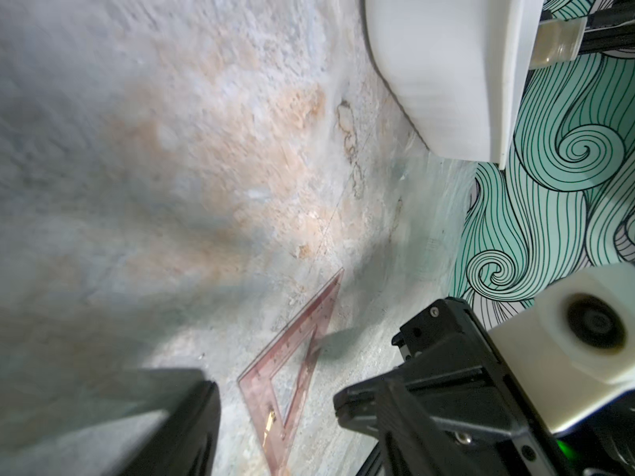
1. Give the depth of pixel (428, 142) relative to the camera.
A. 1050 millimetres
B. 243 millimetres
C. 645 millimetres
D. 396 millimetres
B.
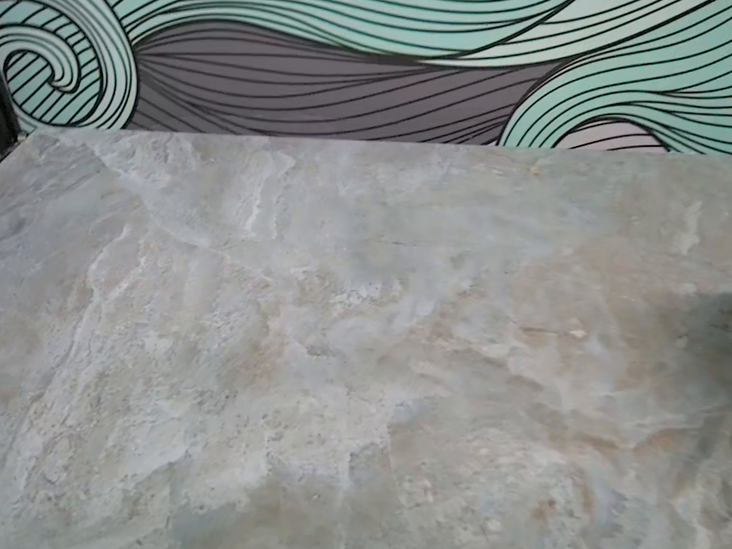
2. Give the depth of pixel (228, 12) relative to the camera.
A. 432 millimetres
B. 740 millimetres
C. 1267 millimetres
A.
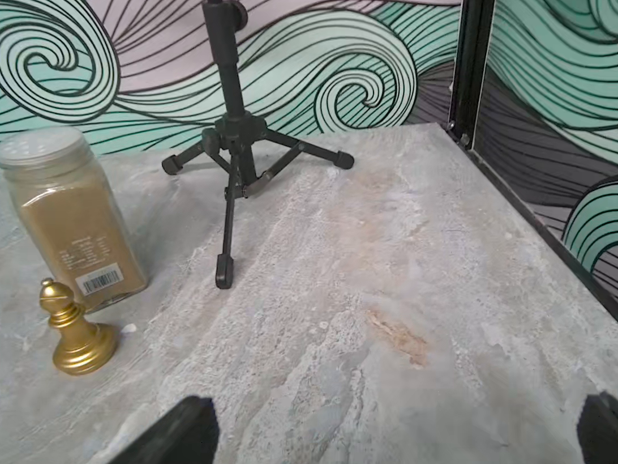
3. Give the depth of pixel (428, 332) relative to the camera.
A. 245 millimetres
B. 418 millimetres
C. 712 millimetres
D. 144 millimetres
A.
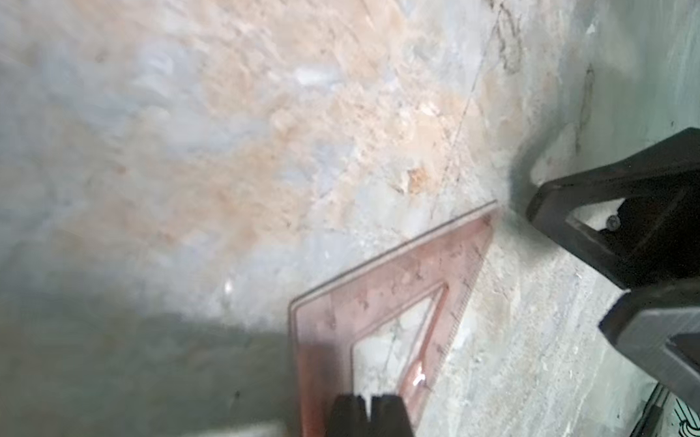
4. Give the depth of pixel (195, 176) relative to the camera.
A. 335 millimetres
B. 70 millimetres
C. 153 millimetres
B.
